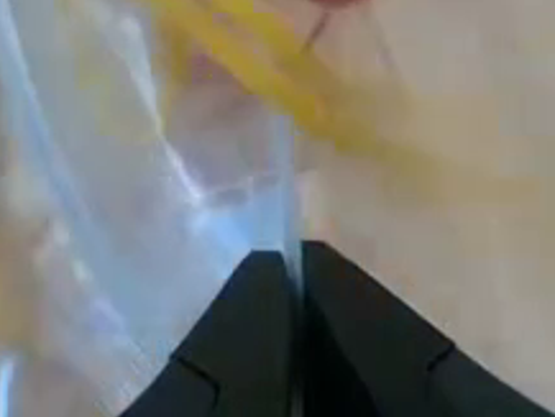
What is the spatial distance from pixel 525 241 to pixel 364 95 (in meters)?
0.066

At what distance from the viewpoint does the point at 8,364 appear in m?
0.239

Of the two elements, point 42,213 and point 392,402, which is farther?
point 42,213

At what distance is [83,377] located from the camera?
23.9 centimetres

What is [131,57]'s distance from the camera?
260 millimetres

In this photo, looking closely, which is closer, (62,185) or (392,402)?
(392,402)

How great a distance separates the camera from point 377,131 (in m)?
0.264

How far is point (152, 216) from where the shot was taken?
0.814ft

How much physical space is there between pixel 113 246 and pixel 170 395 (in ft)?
0.603

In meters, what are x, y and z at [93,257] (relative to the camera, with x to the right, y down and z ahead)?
(-0.055, 0.014, 0.246)

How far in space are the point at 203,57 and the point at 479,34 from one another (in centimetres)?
9.0

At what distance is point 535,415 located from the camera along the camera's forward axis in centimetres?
6.6

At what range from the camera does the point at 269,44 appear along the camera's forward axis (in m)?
0.264

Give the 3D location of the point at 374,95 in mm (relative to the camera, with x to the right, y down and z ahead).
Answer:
(30, -36, 266)

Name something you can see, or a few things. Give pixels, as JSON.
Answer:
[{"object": "clear plastic bag", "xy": [136, 124]}]

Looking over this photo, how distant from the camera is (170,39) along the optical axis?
0.261 meters

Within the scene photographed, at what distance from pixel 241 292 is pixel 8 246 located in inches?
6.97
